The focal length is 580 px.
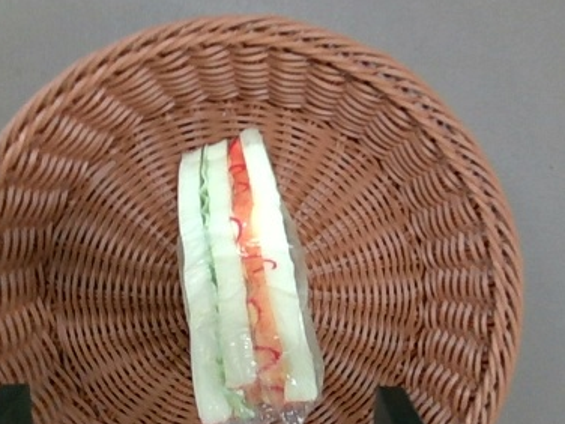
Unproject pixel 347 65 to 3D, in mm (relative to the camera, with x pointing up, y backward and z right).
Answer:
(71, -285, 31)

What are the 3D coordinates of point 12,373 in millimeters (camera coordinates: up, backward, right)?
(-87, -304, -145)

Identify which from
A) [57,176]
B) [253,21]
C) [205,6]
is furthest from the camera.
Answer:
[205,6]

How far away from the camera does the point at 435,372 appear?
1.087ft

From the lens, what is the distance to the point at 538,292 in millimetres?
365

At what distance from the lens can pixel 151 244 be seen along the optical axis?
324mm

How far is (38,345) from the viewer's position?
12.59 inches

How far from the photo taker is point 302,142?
13.02 inches

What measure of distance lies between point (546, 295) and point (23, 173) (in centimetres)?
31.1

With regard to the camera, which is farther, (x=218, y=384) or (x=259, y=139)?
(x=259, y=139)

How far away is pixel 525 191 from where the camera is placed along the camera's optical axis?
360 millimetres

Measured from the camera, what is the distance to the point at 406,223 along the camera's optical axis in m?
0.343

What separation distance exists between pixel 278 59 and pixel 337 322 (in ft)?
0.495

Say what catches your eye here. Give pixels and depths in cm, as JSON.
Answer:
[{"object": "wedge", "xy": [238, 286], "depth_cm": 24.7}]

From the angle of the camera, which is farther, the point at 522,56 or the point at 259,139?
the point at 522,56

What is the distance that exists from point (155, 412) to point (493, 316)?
195mm

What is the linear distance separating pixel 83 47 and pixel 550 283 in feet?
1.030

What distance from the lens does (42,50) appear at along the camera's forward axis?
0.328m
